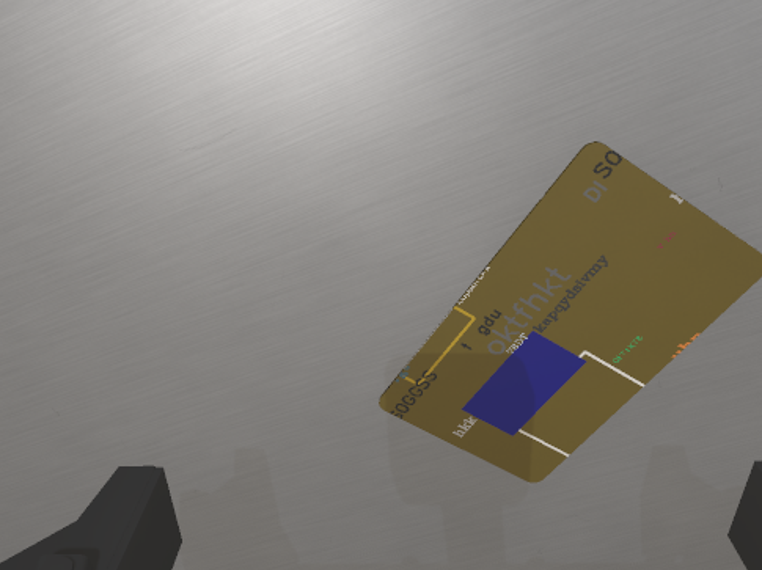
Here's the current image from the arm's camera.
Does the extended centerline of the gripper come within 2in of the card @ 572,316? Yes
In the left-right direction, how far is the surface at 189,160 from the fingers, in inches? Reply in plain English. The horizontal offset in the image from the tool tip to the surface at 189,160 is 2.1in to the left.
By how much should the gripper move forward to bring its tips level with the card @ 572,316, in inches? Reply in plain English. The along-axis distance from the fingertips to the card @ 572,316 works out to 1.8in.
Say whether I should move up or down, in my camera's view, to point at the surface at 189,160. Reply in plain English. Per the wrist feed, pointing the jaws at the surface at 189,160 needs a move up.
Measured only along the gripper's pointing direction, how far away from the fingertips is the surface at 189,160, in inches? Reply in plain English. The remaining forward travel before the fingers are even with the surface at 189,160 is 1.9in.
